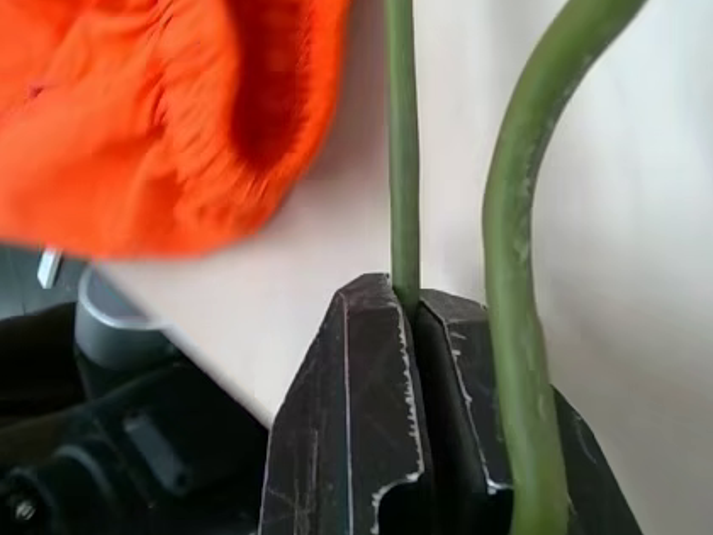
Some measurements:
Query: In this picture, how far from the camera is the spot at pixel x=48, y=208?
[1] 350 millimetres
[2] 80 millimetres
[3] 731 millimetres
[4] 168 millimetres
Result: 4
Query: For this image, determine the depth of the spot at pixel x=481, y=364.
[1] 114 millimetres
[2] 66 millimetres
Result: 2
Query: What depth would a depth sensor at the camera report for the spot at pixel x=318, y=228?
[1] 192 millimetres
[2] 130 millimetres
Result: 2
